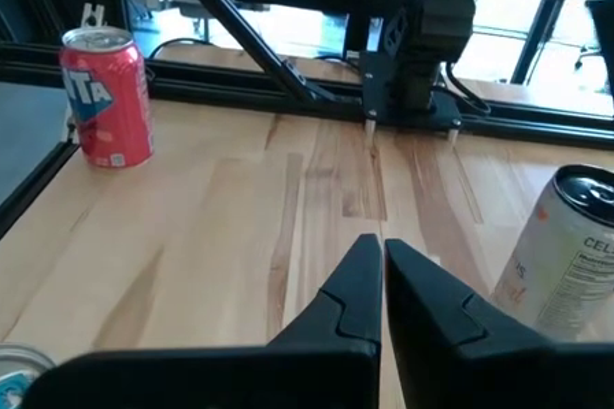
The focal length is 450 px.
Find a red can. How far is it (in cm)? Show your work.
Location: (102, 59)
Endpoints: (97, 27), (115, 167)
Size in the image = sqrt((115 - 97)**2 + (167 - 27)**2) = 141 px
Actual size ~ 12.7 cm
Depth = focal length * actual size / size in the image = 450 * 12.7 / 141 = 40.5 cm
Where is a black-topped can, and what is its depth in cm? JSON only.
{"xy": [583, 238], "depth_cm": 22.4}
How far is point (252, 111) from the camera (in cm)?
56.5
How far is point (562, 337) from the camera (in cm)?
26.4
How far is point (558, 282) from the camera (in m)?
0.242
